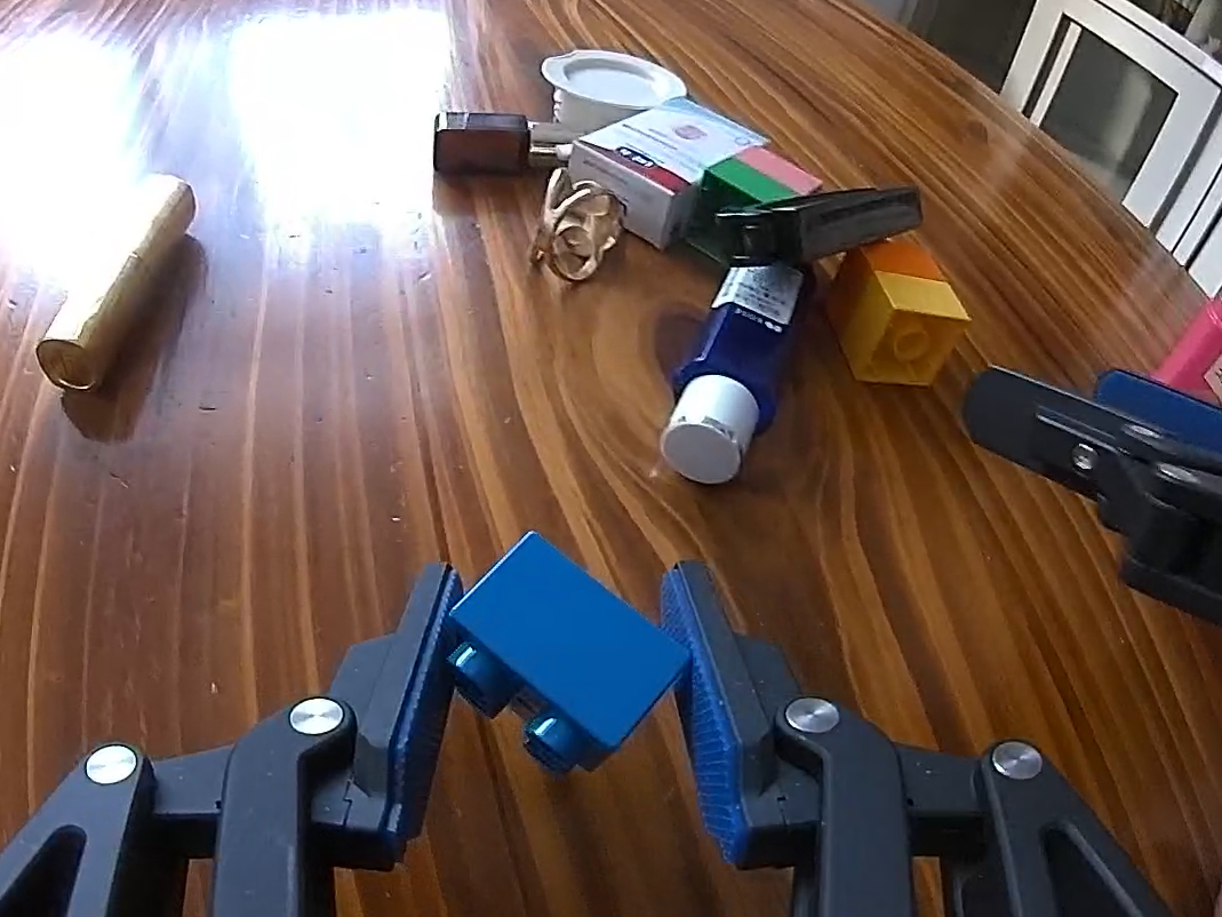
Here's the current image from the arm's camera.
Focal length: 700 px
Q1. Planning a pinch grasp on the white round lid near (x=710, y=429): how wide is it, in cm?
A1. 2.0 cm.

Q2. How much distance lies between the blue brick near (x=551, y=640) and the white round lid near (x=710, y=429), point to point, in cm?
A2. 8.4 cm.

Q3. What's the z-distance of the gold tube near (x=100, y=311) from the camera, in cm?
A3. 16.6 cm.

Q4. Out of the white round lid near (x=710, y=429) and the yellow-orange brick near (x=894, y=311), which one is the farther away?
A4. The yellow-orange brick.

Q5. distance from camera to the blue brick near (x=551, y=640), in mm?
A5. 96 mm.

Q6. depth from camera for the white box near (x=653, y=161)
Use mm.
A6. 237 mm.

